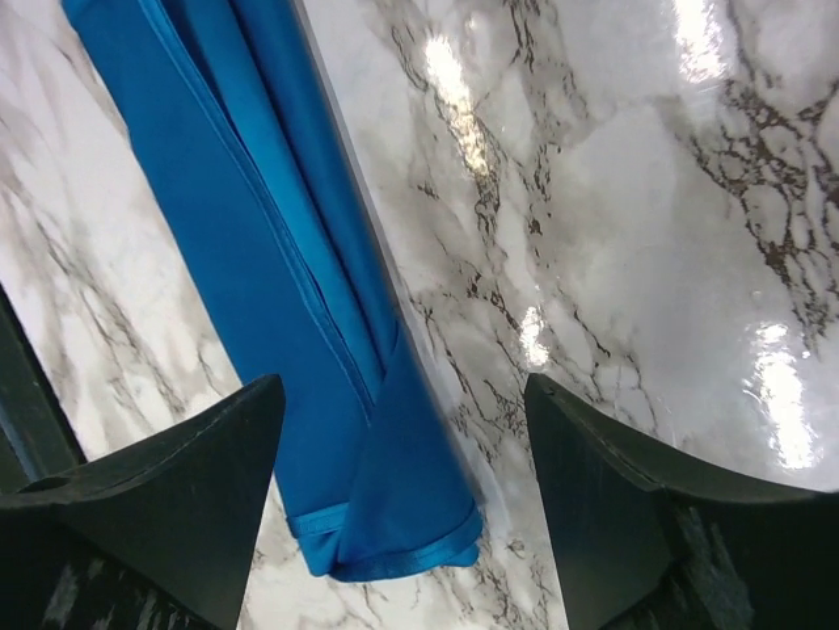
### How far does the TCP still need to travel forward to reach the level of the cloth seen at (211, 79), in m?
0.089 metres

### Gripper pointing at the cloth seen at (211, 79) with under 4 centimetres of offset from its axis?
no

